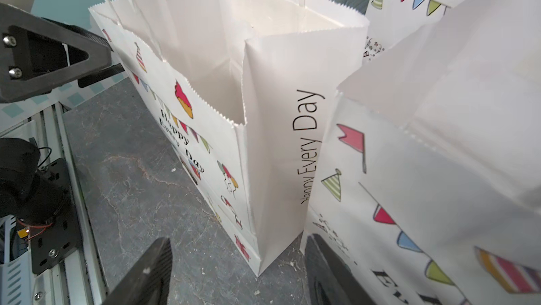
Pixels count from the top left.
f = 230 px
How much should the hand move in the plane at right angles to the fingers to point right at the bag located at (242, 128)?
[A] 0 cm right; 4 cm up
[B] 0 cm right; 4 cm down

A

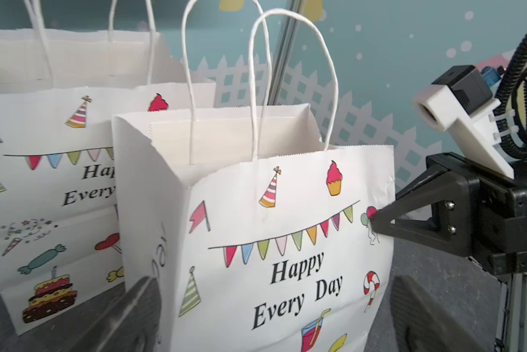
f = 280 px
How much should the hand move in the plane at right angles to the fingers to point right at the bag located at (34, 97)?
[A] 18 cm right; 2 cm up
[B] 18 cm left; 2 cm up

B

